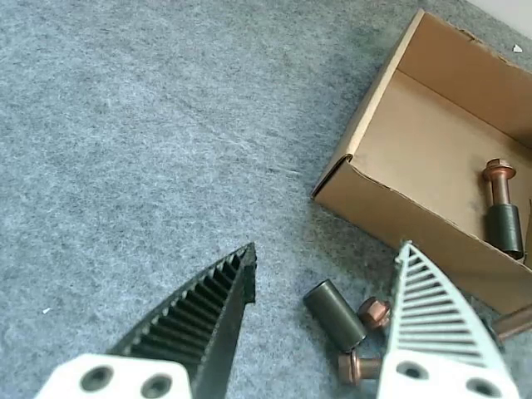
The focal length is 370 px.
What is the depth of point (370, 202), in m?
0.204
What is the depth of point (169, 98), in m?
0.240
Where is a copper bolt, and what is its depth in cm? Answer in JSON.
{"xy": [497, 172], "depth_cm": 26.0}
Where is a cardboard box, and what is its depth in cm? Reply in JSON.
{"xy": [445, 108], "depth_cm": 29.5}
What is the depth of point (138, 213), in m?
0.202
